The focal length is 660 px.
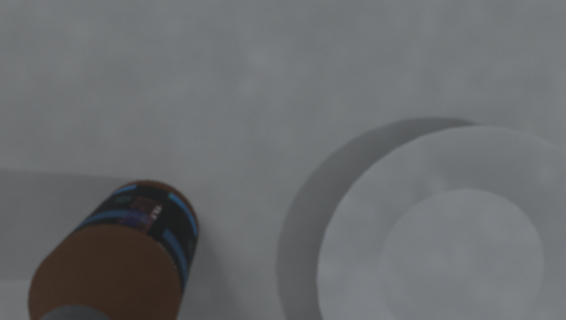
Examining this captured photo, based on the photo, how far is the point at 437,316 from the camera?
0.357 m

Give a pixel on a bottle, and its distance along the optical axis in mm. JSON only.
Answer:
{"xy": [107, 297], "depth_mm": 207}

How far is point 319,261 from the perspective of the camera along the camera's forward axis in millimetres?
335

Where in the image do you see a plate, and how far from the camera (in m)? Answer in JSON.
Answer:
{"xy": [470, 270], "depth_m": 0.354}

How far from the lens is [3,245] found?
13.50 inches

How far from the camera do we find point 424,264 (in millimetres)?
353

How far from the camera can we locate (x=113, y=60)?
0.332 metres

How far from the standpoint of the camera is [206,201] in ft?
1.133
